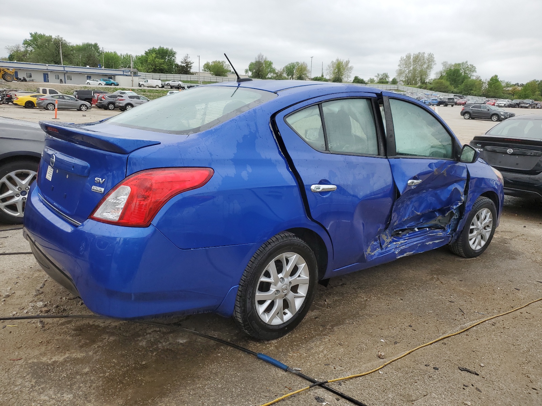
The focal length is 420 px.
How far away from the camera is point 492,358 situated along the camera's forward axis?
2.73 metres

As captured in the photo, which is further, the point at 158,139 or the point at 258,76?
the point at 258,76

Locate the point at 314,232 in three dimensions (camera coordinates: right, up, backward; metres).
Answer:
(0.29, -0.20, -2.79)

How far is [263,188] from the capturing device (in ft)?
8.01

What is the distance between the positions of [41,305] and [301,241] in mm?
1958

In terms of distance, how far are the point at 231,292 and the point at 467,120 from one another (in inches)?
1701

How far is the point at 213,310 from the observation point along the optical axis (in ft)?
8.07

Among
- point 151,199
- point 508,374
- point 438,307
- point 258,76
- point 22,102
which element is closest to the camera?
point 151,199

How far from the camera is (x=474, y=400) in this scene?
2.32 metres

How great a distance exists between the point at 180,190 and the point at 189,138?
0.35m

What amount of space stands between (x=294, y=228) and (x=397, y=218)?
120 centimetres

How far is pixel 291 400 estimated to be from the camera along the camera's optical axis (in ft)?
7.32

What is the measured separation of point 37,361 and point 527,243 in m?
5.41

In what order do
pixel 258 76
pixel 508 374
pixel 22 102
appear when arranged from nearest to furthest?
pixel 508 374
pixel 22 102
pixel 258 76

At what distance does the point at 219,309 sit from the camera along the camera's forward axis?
2469 millimetres

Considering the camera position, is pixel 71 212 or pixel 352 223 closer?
pixel 71 212

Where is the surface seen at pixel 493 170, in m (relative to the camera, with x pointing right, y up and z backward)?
(2.46, 0.37, -4.69)

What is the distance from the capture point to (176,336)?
2789mm

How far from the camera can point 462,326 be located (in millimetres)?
3115

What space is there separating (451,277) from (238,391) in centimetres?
263

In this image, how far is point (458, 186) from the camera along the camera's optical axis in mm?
4105

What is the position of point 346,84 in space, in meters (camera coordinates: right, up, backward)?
(0.59, 0.93, -3.31)

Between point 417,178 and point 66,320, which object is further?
point 417,178
